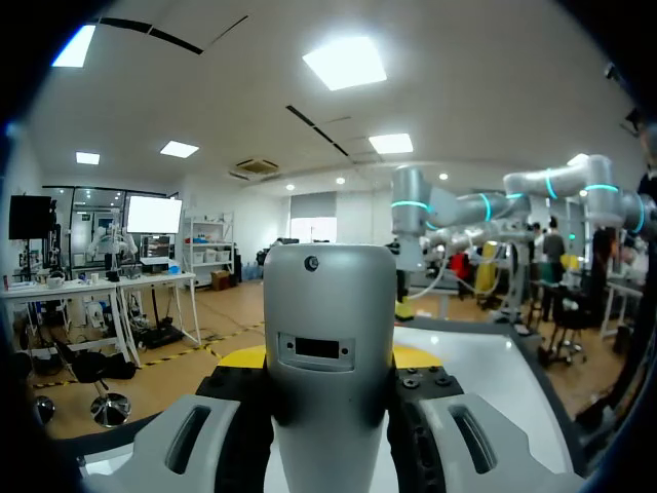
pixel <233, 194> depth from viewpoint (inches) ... 192
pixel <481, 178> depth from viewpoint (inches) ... 151
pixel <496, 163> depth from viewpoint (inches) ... 117
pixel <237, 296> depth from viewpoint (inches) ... 148
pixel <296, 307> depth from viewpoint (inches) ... 3
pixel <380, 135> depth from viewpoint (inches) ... 111
